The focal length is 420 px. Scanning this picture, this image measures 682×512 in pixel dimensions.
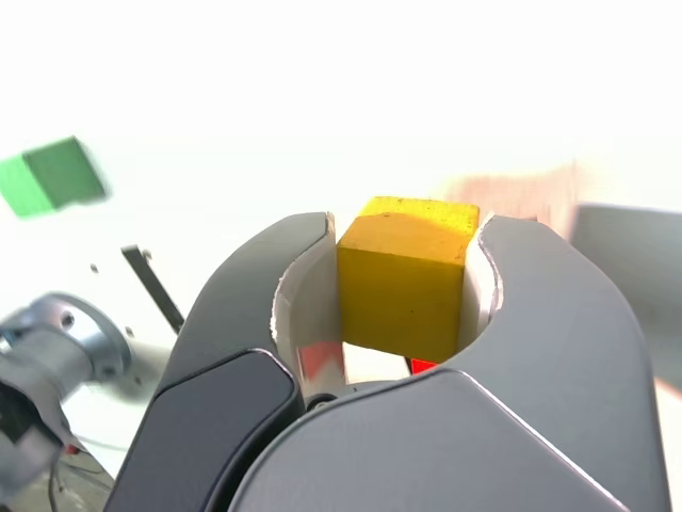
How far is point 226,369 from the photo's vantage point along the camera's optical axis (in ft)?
0.234

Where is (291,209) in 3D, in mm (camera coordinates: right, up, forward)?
(-29, 29, 256)

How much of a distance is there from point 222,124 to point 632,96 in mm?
203

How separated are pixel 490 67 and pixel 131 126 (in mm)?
211

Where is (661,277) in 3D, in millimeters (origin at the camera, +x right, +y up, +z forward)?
(165, -11, 211)

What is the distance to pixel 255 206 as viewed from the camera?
10.33 inches

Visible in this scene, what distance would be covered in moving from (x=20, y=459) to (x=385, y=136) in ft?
1.193

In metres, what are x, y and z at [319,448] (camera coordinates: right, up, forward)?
(-0.003, -0.026, 0.056)

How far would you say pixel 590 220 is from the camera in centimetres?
20.7

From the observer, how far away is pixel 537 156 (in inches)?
7.82

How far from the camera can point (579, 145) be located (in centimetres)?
19.1

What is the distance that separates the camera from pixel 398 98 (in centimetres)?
20.4

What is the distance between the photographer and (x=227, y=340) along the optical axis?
76 millimetres

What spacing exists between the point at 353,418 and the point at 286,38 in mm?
198

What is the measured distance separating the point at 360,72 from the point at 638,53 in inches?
4.60

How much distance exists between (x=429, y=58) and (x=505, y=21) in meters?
0.034

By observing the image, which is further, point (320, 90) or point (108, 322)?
point (108, 322)

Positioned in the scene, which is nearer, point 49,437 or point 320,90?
point 320,90

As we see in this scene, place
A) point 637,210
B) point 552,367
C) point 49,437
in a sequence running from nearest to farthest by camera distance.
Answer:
1. point 552,367
2. point 637,210
3. point 49,437

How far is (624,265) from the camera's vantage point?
21.3cm

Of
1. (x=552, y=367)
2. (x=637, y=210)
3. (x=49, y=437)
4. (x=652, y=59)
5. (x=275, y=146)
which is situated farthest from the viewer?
(x=49, y=437)

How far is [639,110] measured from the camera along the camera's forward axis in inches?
6.97

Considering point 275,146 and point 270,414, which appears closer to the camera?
point 270,414
